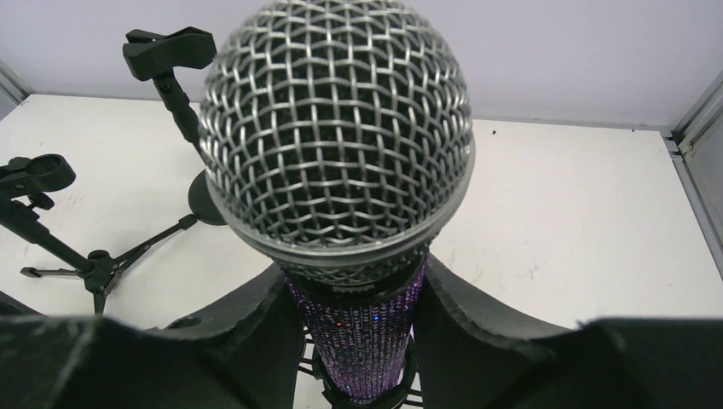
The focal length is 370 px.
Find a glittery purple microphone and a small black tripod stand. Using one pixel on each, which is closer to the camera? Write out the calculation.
Glittery purple microphone: pixel (338, 141), depth ≈ 6.4 cm
Small black tripod stand: pixel (41, 175), depth ≈ 30.2 cm
Comparison: 6.4 < 30.2
Closer to the camera: glittery purple microphone
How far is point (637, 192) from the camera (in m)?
0.459
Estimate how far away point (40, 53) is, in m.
0.661
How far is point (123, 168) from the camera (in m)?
0.569
